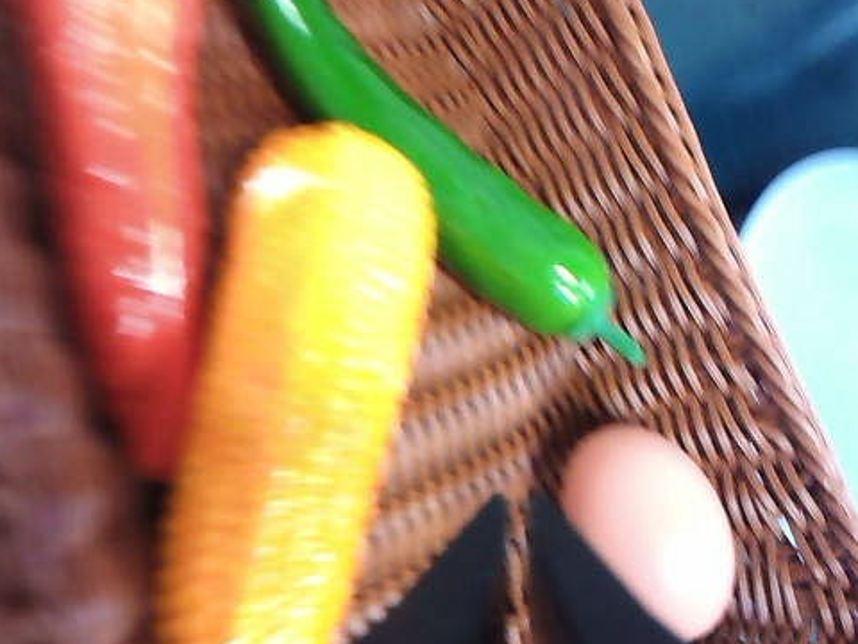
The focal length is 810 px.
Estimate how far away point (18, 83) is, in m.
0.180
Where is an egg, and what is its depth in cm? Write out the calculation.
Pixel: (639, 498)
Endpoints: (586, 439), (727, 603)
Apparent span = sqrt((727 - 586)**2 + (603 - 439)**2) = 216 px
Physical span ~ 5.7 cm
Depth = focal length * physical span / apparent span = 810 * 5.7 / 216 = 21.4 cm
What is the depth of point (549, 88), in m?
0.256
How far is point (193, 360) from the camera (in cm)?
18.8
